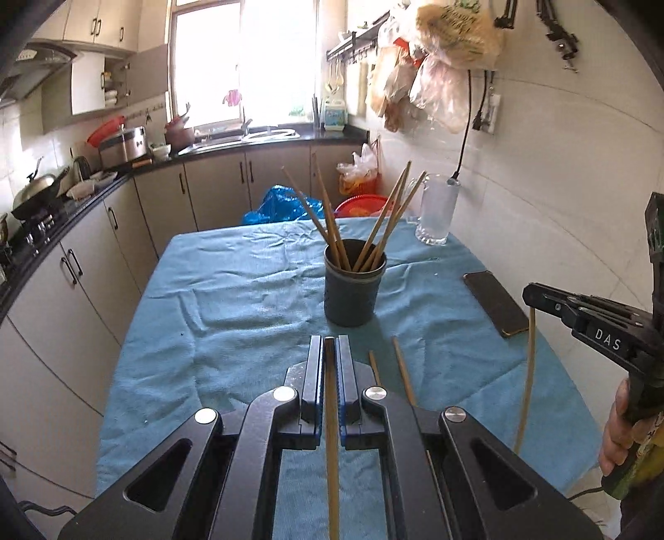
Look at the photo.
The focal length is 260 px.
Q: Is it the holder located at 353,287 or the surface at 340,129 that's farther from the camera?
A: the surface at 340,129
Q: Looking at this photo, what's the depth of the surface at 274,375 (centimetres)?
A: 29.8 centimetres
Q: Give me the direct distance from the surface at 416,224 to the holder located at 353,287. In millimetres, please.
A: 406 millimetres
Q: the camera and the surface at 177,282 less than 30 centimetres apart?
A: no
